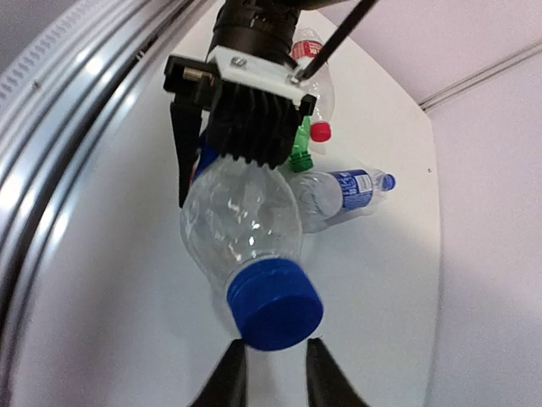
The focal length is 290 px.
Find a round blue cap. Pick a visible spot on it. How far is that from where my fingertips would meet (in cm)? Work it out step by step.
Where the fingertips would meet: at (275, 351), depth ≈ 9.3 cm
Round blue cap: at (274, 306), depth ≈ 7.9 cm
Ahead = object depth - fingertip depth = 7.9 - 9.3 = -1.4 cm
Right of the fingertips ≈ -0.1 cm
Down from the fingertips ≈ -2.3 cm
Distance = √(ahead² + right² + down²) = √((-1.4)² + (-0.1)² + (-2.3)²) = 2.7 cm
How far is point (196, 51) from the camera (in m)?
0.372
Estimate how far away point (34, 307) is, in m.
0.192
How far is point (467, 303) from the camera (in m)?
0.504
